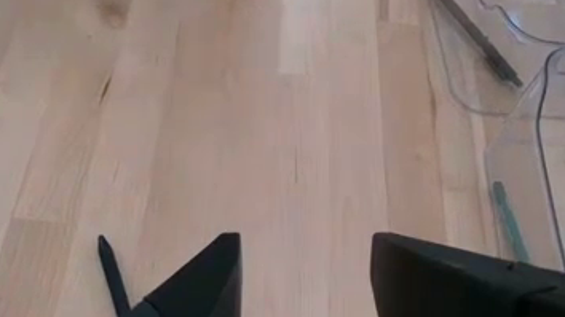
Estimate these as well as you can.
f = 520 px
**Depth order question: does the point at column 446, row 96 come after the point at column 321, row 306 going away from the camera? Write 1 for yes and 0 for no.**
1

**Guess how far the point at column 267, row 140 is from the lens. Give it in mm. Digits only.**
434

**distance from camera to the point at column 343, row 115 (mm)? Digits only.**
459

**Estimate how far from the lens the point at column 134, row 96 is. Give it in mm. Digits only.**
436

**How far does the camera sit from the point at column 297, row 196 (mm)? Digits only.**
412

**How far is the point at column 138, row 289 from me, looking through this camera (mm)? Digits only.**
357

